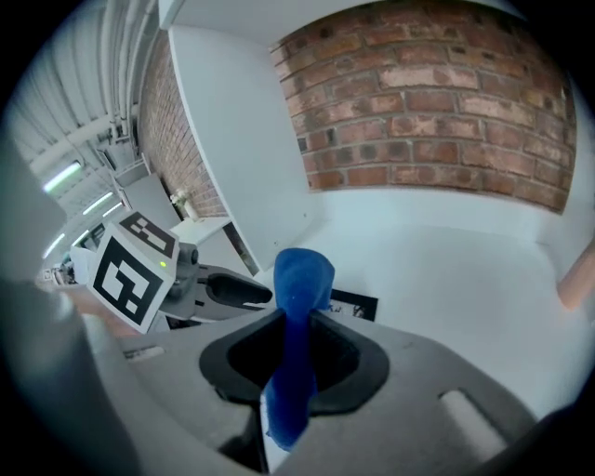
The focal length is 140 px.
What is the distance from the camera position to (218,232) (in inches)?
28.01

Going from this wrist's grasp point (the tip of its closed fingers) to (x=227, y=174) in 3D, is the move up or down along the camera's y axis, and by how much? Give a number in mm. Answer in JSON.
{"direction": "up", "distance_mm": 152}

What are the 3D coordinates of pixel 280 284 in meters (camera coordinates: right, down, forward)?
(-0.016, 0.040, 0.116)

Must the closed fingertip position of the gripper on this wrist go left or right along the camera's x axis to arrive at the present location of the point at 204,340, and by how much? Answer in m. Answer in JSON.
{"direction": "left", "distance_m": 0.038}

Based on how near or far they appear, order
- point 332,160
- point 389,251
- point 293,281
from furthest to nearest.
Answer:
point 332,160 → point 389,251 → point 293,281

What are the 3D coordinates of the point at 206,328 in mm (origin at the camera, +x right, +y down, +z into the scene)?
(-51, 50, 62)

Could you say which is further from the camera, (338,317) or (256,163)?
(256,163)

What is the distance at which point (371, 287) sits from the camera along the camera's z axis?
18.6 centimetres

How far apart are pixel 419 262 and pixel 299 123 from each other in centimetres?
45.1

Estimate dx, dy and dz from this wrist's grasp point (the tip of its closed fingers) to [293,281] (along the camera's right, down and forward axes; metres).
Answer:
(0.002, -0.017, 0.007)

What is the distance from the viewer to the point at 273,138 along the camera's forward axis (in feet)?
0.843

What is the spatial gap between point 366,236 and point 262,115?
32.9 cm

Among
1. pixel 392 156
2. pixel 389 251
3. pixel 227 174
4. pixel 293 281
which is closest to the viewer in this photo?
pixel 293 281

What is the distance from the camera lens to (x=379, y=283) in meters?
0.187

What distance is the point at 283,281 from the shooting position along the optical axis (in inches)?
4.59

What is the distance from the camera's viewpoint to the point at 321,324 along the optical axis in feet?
0.264

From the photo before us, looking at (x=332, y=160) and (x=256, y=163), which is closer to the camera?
(x=256, y=163)

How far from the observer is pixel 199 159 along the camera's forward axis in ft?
2.317

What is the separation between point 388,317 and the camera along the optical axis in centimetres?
14.3

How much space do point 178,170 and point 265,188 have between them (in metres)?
1.373

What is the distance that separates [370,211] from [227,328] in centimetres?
34.7

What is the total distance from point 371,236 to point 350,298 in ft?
0.533

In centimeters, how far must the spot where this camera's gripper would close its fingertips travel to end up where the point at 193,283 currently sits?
10.9

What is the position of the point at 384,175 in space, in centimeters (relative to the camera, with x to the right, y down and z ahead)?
(22.2, -16.3, 31.4)

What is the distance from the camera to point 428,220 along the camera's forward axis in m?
0.243

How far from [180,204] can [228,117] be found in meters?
1.307

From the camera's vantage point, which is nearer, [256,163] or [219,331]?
[219,331]
